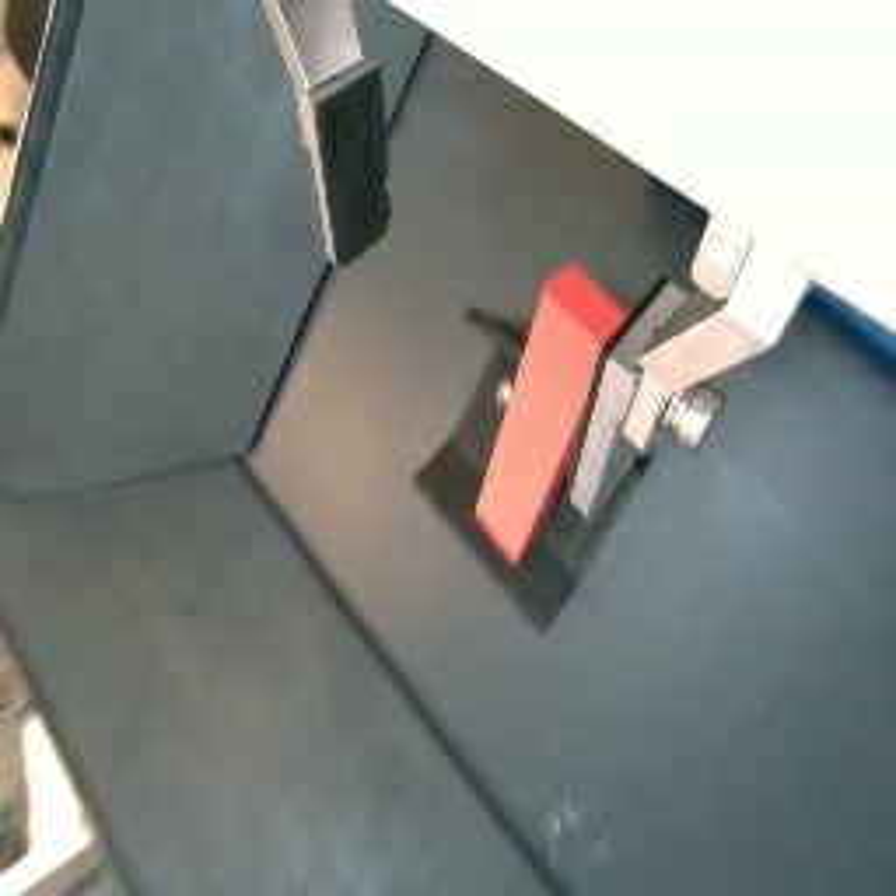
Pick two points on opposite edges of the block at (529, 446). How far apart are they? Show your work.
True size ≈ 15.6 cm
Edges: (493, 544), (592, 282)
Apparent size = sqrt((592 - 493)^2 + (544 - 282)^2) = 280 px
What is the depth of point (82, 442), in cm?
47.3
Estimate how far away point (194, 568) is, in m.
0.464
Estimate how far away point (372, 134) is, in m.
0.142
